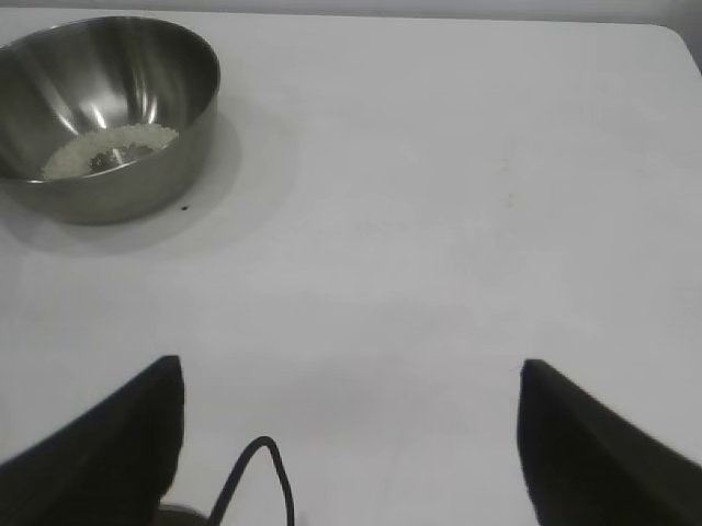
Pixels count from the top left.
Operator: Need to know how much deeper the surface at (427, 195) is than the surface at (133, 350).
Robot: About 3.4 inches further away.
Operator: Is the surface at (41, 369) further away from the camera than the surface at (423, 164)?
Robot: No.
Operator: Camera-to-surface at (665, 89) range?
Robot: The surface at (665, 89) sits about 20.6 inches away.
